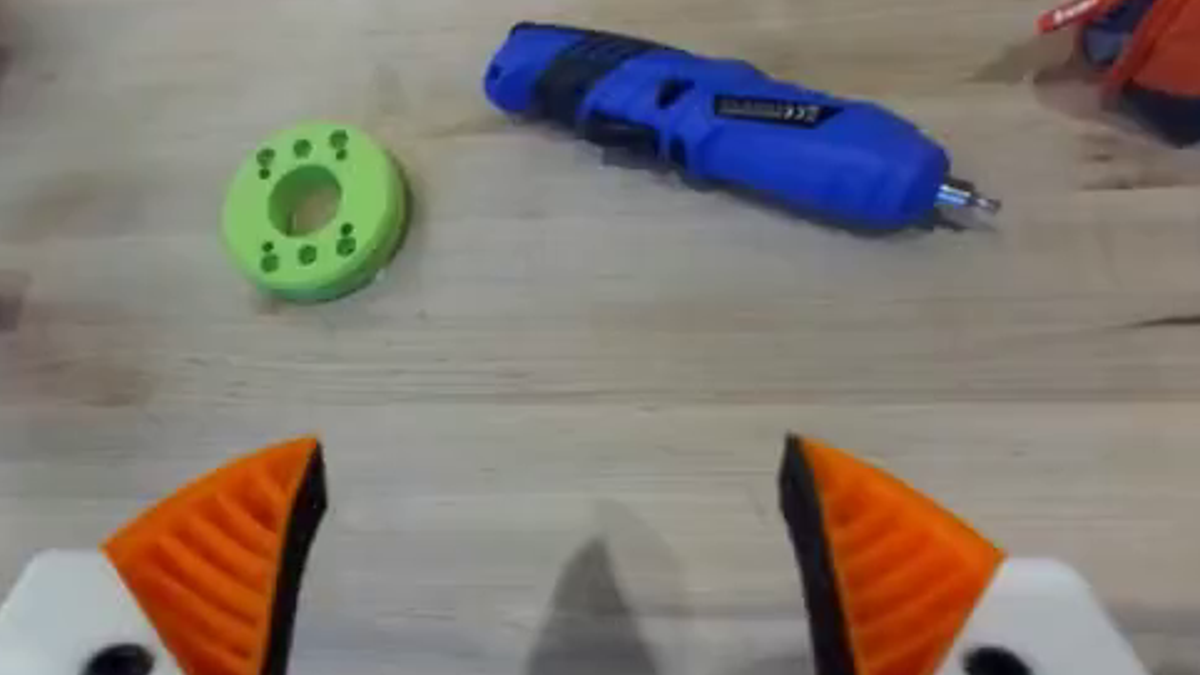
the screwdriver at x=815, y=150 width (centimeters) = 4.9
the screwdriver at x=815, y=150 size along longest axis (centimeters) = 22.4
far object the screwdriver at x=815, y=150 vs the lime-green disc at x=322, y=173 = lime-green disc
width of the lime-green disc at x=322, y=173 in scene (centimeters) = 8.7
